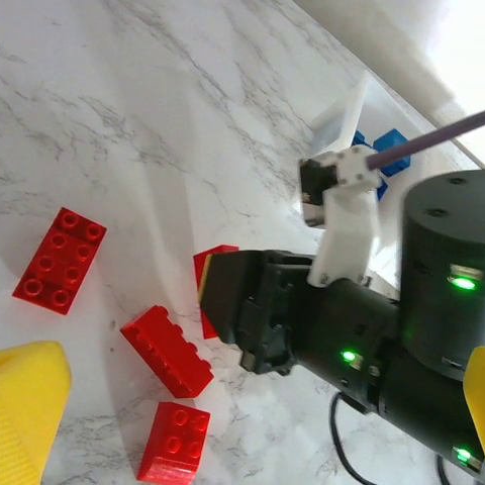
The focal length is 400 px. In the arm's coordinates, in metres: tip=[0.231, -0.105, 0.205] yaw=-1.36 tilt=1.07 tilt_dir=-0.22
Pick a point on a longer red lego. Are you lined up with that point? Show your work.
Longer red lego: pixel (157, 338)
Where the gripper would land if lowered straight down: (70, 389)
Error right in the picture ≈ 0.039 m
Error up in the picture ≈ 0.031 m
Picture right, in the arm's axes = (cos(yaw), sin(yaw)) = (cos(-1.36), sin(-1.36)) = (0.209, -0.978)
Picture up, in the arm's axes = (-sin(yaw), cos(yaw)) = (0.978, 0.209)
Move = error right · picture right + error up · picture up = 0.039 · (0.209, -0.978) + 0.031 · (0.978, 0.209) = (0.038, -0.032) m
Target = tip + move = (0.231, -0.105) + (0.038, -0.032) = (0.269, -0.137) m
Length of the move = √(0.038² + (-0.032)²) = 0.050 m
Lined up (within 0.02 m)? 0.050 ≥ 0.02, so no
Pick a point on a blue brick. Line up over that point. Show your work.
Blue brick: pixel (392, 135)
Where the gripper would land if lowered straight down: (70, 389)
Error right in the picture ≈ 0.278 m
Error up in the picture ≈ 0.281 m
Picture right, in the arm's axes = (cos(yaw), sin(yaw)) = (cos(-1.36), sin(-1.36)) = (0.209, -0.978)
Picture up, in the arm's axes = (-sin(yaw), cos(yaw)) = (0.978, 0.209)
Move = error right · picture right + error up · picture up = 0.278 · (0.209, -0.978) + 0.281 · (0.978, 0.209) = (0.333, -0.213) m
Target = tip + move = (0.231, -0.105) + (0.333, -0.213) = (0.564, -0.318) m
Length of the move = √(0.333² + (-0.213)²) = 0.395 m
Lined up already (within 0.02 m)? 0.395 ≥ 0.02, so no
